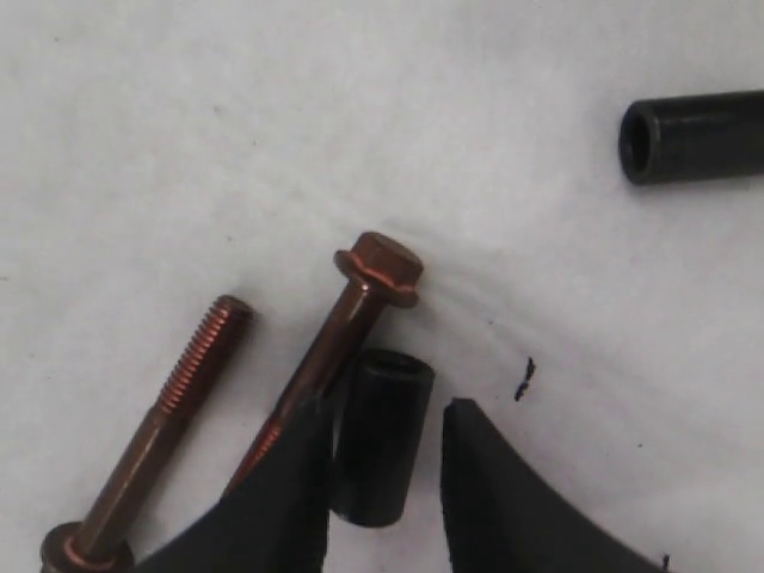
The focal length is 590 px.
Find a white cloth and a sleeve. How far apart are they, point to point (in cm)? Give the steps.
White cloth: at (239, 133), depth ≈ 12.6 cm
Sleeve: at (380, 442), depth ≈ 12.1 cm
Gap in the image plane ≈ 7.1 cm
Depth gap = 12.6 - 12.1 = 0.5 cm
Straight-line distance = sqrt(gap in the image plane^2 + depth gap^2) = sqrt(7.1^2 + 0.5^2) = 7.1 cm
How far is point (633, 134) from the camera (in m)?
0.12
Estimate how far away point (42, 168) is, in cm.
12.5
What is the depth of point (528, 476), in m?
0.09
